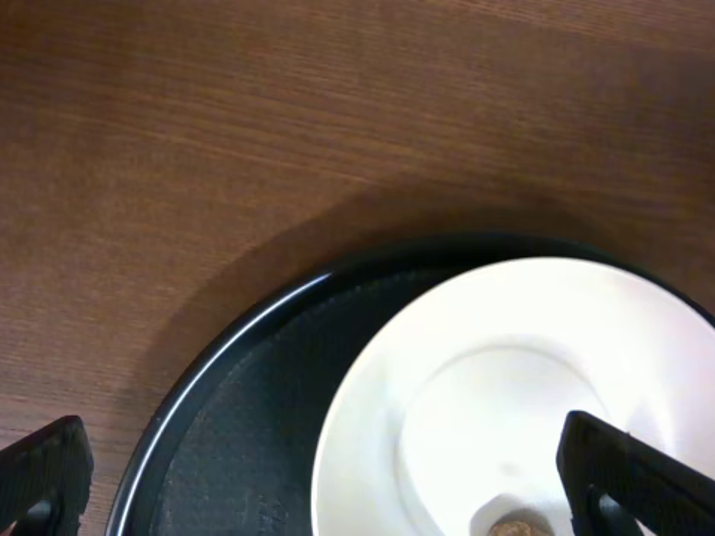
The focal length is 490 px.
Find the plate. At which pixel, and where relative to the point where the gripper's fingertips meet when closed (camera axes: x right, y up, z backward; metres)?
(551, 389), offset (0.109, -0.030, -0.165)

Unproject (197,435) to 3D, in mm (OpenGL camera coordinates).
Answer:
(-82, -85, -241)

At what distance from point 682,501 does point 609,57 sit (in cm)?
28.2

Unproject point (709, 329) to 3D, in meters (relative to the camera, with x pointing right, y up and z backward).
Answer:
(0.149, -0.026, -0.213)

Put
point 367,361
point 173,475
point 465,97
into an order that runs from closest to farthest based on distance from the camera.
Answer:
1. point 367,361
2. point 173,475
3. point 465,97

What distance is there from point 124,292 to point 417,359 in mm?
155

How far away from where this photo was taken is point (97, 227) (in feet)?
0.808

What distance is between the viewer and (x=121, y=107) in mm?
252

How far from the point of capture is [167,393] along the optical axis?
9.61 inches

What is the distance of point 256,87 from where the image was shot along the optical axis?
10.23 inches

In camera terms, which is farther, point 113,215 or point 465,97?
point 465,97

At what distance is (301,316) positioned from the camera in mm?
250

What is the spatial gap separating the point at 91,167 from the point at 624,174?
0.292 metres

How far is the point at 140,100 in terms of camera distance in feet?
0.830

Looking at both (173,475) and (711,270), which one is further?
(711,270)

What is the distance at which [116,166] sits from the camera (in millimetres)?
249

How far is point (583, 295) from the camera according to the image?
8.98 inches

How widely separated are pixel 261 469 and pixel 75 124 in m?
0.207
